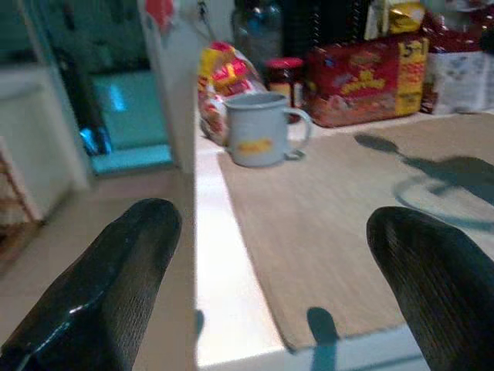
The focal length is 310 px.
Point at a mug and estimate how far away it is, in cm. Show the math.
Position in the image: (258, 139)
Edge pixels: (229, 132), (311, 125)
Span in the image = √((311 - 229)² + (132 - 125)²) = 82 px
True span ≈ 10.0 cm
Depth = focal length × true span / span in the image = 310 × 10.0 / 82 = 37.8 cm
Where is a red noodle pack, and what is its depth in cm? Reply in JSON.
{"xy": [360, 73], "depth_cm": 47.1}
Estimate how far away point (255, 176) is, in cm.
37.4
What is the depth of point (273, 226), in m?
0.28
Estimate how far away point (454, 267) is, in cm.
6.6
